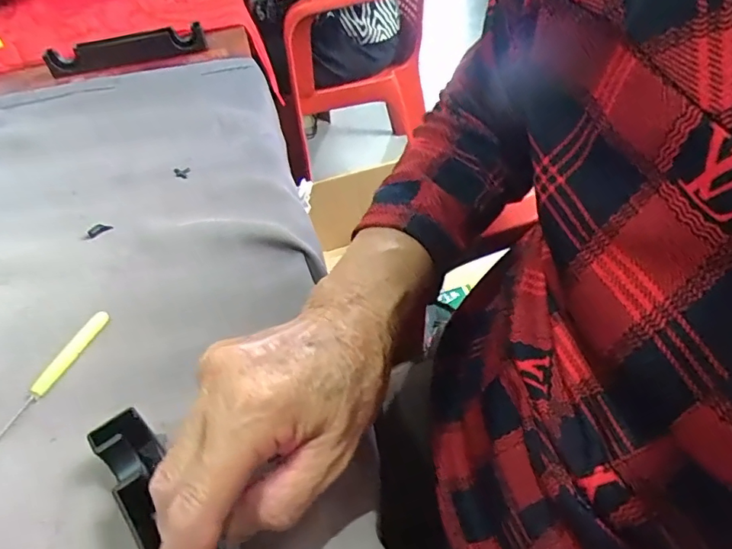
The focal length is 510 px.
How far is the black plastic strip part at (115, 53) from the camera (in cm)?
64.2
